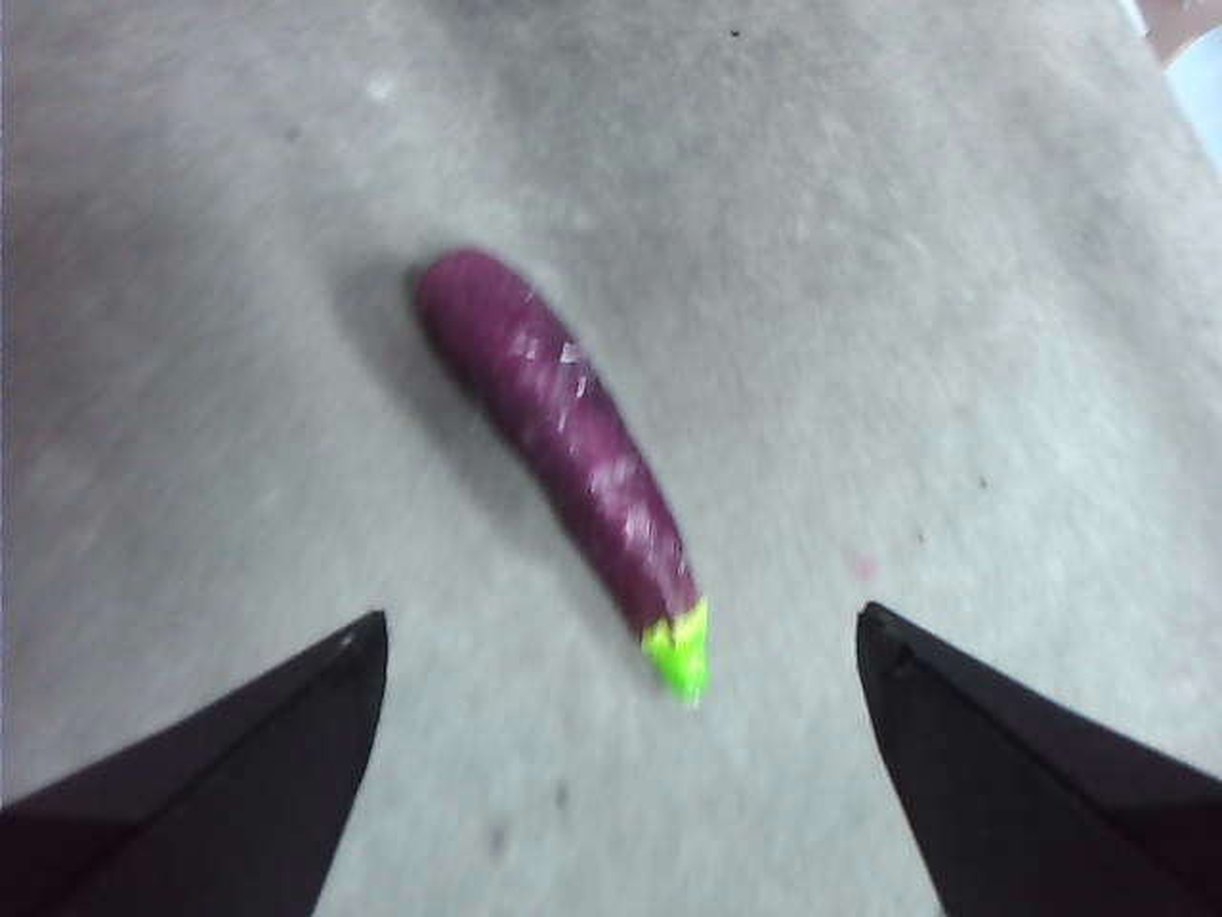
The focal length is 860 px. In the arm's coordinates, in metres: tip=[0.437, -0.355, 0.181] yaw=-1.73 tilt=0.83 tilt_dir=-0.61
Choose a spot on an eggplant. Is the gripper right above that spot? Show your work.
Eggplant: pixel (558, 461)
Going straight down, the gripper lands at: (401, 716)
Error right in the picture ≈ 0.037 m
Error up in the picture ≈ 0.079 m
Picture right, in the arm's axes = (cos(yaw), sin(yaw)) = (cos(-1.73), sin(-1.73)) = (-0.159, -0.987)
Picture up, in the arm's axes = (-sin(yaw), cos(yaw)) = (0.987, -0.159)
Move = error right * picture right + error up * picture up = 0.037 * (-0.159, -0.987) + 0.079 * (0.987, -0.159) = (0.072, -0.049) m
Goal = tip + move = (0.437, -0.355) + (0.072, -0.049) = (0.509, -0.404) m
Length of the move = sqrt(0.072^2 + (-0.049)^2) = 0.087 m
Lined up (within 0.02 m)? 0.087 >= 0.02, so no
